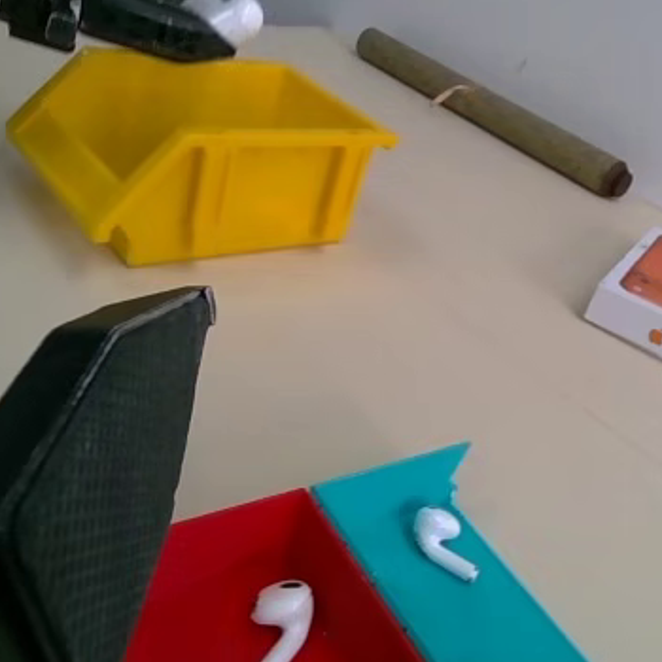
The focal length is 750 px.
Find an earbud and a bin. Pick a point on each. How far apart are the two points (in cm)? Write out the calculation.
Earbud: at (284, 606), depth ~ 24.8 cm
Bin: at (174, 161), depth ~ 36.3 cm
Offset across the image ~ 18.7 cm
Depth offset = 36.3 - 24.8 = 11.5 cm
Total distance = sqrt(offset across the image**2 + depth offset**2) = sqrt(18.7**2 + 11.5**2) = 22.0 cm
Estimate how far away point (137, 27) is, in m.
0.359
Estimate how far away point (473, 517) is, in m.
0.327
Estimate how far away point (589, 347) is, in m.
0.497
